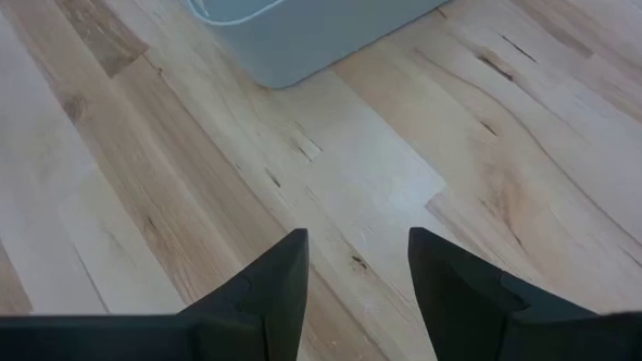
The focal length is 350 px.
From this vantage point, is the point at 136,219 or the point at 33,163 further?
the point at 33,163

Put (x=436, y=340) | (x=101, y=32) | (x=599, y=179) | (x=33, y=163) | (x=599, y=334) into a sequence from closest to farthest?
(x=599, y=334) < (x=436, y=340) < (x=599, y=179) < (x=33, y=163) < (x=101, y=32)

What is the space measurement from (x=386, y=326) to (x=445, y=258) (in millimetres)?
138

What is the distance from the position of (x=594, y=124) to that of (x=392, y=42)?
0.455ft

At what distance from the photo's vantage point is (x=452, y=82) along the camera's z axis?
0.772ft

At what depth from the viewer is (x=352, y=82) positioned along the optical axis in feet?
0.81

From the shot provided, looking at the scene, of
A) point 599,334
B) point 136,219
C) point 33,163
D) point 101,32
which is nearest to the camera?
point 599,334

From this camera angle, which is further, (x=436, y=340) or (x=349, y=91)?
(x=349, y=91)

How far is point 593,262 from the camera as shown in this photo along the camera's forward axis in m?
0.19

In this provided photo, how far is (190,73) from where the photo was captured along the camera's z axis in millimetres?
270

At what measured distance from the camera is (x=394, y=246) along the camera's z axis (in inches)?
8.41

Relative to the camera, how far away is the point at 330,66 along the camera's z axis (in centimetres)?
25.3

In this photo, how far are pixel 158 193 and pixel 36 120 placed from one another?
0.430 feet

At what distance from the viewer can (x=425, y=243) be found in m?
0.09

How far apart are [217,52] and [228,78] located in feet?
0.09

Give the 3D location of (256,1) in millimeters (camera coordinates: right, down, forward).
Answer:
(-50, -140, 276)

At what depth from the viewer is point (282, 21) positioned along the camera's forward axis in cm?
18.6

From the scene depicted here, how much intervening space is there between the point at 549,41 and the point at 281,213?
0.21 metres

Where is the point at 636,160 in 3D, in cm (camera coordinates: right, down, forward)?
(18.6, -1.2, 20.4)

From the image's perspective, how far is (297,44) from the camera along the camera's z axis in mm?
210

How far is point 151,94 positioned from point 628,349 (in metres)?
0.30

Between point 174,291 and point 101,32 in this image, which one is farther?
point 101,32

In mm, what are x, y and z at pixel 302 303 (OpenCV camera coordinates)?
(-5, 32, 91)
